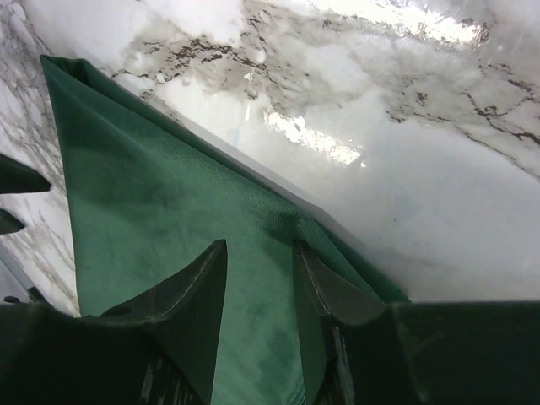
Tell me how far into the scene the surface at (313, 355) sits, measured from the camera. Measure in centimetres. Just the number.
8.4
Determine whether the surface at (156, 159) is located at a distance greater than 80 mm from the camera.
yes
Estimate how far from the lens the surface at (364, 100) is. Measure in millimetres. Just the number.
112
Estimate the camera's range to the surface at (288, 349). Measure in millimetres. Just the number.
182
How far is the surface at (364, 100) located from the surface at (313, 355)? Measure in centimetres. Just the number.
8.1
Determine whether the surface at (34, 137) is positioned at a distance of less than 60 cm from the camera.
yes
